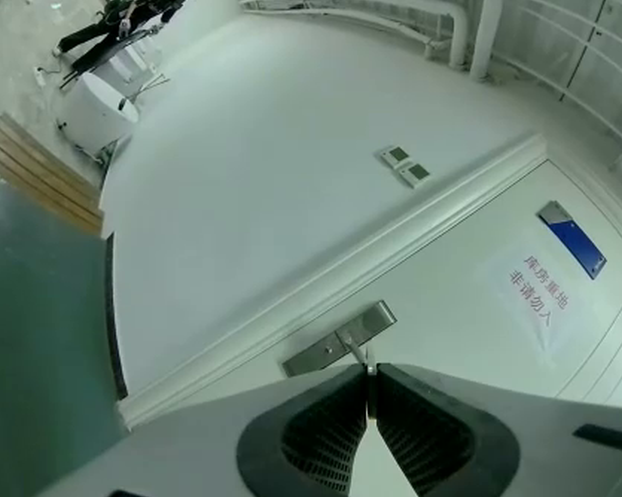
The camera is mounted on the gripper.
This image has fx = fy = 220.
Is it the case that the spot at pixel [177, 152] lies farther from the camera than the spot at pixel [314, 195]?
Yes
Is it the case that the lock plate seen at [340, 340] lies farther from the camera than the spot at pixel [444, 66]?
No
Is it the case that the spot at pixel [530, 124] lies farther from the camera than the spot at pixel [540, 180]?
Yes
